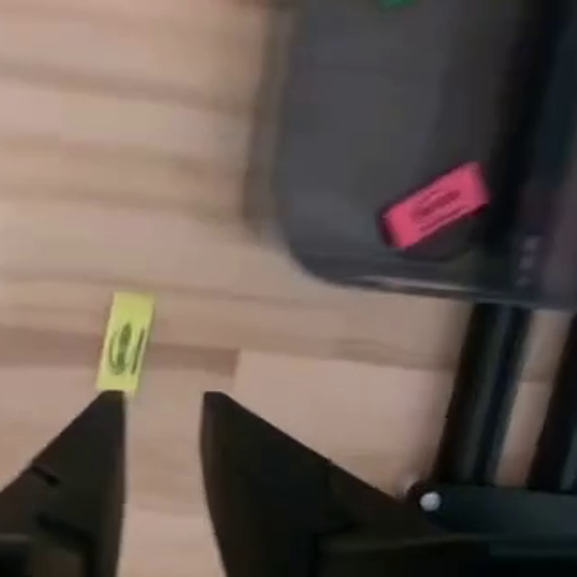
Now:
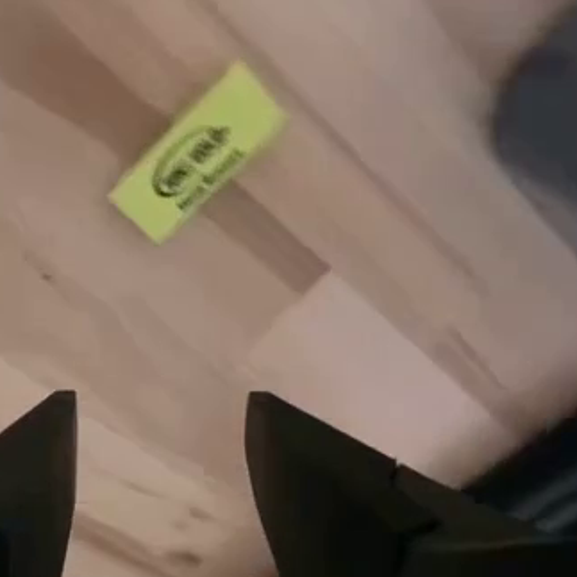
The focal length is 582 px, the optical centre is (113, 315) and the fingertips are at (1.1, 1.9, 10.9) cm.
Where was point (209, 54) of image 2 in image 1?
[99, 296]
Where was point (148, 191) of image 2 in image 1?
[112, 374]
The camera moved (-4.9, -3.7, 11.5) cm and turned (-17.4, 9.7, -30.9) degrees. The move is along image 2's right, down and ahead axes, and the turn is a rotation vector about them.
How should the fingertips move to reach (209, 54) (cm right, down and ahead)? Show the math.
Match in image 1: (99, 296)
Lens distortion: small
Without the rotation = (99, 296) rotated by (17.4, -9.7, 30.9) degrees = (62, 86)
Shift in x = 62 - 209 = -147 px
Pixels from centre = 62 - 113 = -51 px
Depth = (focal length * move right - pixels from centre * move ahead) / shift = (582 * (-4.9) - (-51) * 11.5) / (-147) = (-2851.8 - (-586.5)) / (-147) = -2265.3 / (-147) = 15.4 cm
Right of the camera = (x - centre x) * depth / focal length = (209 - 113) * 15.4 / 582 = 2.5 cm
Down from the camera = (y - centre y) * depth / focal length = (54 - 315) * 15.4 / 582 = -6.9 cm
Offset = (right, down, depth) - fingertips = (2.5, -6.9, 15.4) - (1.1, 1.9, 10.9) = (1.4, -8.8, 4.5) cm
If I closed now, would that point be between the fingertips? no
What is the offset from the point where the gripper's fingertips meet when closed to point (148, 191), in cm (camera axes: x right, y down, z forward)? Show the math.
Match in image 1: (112, 374)
Lens distortion: small
Without the rotation = (112, 374) rotated by (17.4, -9.7, 30.9) degrees = (32, 167)
Shift in x = 32 - 148 = -116 px
Pixels from centre = 32 - 113 = -81 px
Depth = (focal length * move right - pixels from centre * move ahead) / shift = (582 * (-4.9) - (-81) * 11.5) / (-116) = (-2851.8 - (-931.5)) / (-116) = -1920.3 / (-116) = 16.6 cm
Right of the camera = (x - centre x) * depth / focal length = (148 - 113) * 16.6 / 582 = 1.0 cm
Down from the camera = (y - centre y) * depth / focal length = (191 - 315) * 16.6 / 582 = -3.5 cm
Offset = (right, down, depth) - fingertips = (1.0, -3.5, 16.6) - (1.1, 1.9, 10.9) = (-0.1, -5.4, 5.7) cm
If I closed now, would that point be between the fingertips? no
